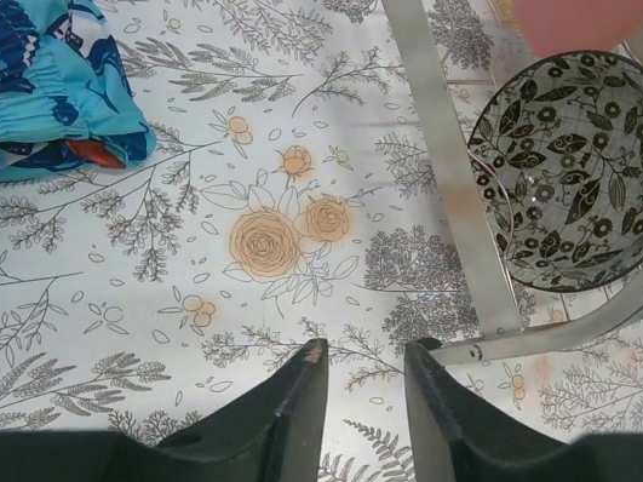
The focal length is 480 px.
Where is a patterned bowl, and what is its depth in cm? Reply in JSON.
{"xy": [581, 136], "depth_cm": 26.7}
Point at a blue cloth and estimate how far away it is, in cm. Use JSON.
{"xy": [59, 84], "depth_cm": 19.5}
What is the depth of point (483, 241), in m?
0.238
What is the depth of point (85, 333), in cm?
22.4
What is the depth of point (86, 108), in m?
0.204
